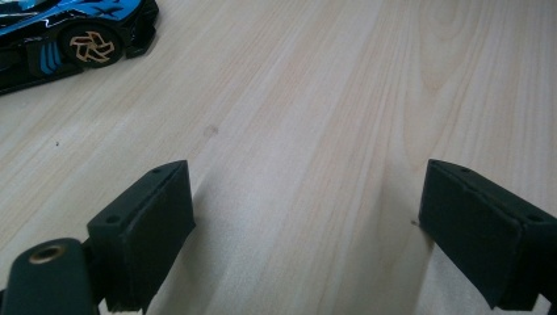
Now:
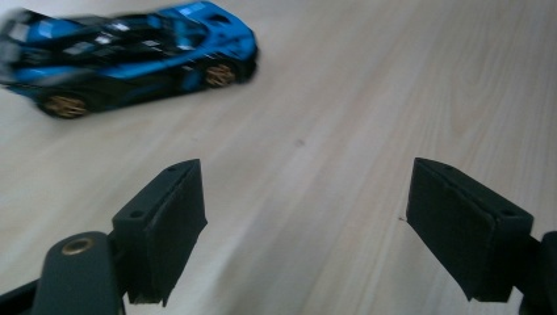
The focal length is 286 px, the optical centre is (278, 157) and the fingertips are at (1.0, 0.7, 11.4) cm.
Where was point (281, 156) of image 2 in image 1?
[185, 154]
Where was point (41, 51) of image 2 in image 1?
out of view
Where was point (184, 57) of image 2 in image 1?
[18, 21]
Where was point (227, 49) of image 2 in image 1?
[91, 5]
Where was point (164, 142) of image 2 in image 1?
[11, 153]
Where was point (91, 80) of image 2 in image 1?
out of view
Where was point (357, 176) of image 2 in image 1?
[295, 169]
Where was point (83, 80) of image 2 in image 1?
out of view
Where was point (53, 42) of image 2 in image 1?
out of view
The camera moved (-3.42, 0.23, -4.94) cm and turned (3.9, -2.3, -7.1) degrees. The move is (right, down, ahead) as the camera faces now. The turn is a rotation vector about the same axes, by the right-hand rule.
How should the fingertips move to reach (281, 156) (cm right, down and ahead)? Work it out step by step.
Match in image 1: (185, 154)
Lens distortion: small
With the camera's turn undone = (185, 154) rotated by (-3.9, 2.3, 7.1) degrees = (197, 163)
Shift in x = 197 - 281 = -84 px
Pixels from centre = 197 - 278 = -81 px
Depth = (focal length * move right - pixels from centre * move ahead) / shift = (286 * (-3.42) - (-81) * (-4.94)) / (-84) = (-978.12 - 400.14) / (-84) = -1378.26 / (-84) = 16.4 cm
Right of the camera = (x - centre x) * depth / focal length = (281 - 278) * 16.4 / 286 = 0.2 cm
Down from the camera = (y - centre y) * depth / focal length = (156 - 157) * 16.4 / 286 = -0.1 cm
From the fingertips = (right, down, depth) - fingertips = (0.2, -0.1, 16.4) - (1.0, 0.7, 11.4) = (-0.8, -0.8, 5.0) cm
Between the fingers? no
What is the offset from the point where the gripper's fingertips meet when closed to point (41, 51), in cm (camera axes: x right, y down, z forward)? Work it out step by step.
Match in image 1: out of view, so can't triangulate
Depth: about 15.9 cm
Right of the camera: about -13.3 cm
Down from the camera: about -6.0 cm
From the fingertips = (right, down, depth) - fingertips = (-13.3, -6.0, 15.9) - (1.0, 0.7, 11.4) = (-14.3, -6.7, 4.5) cm
Between the fingers? no
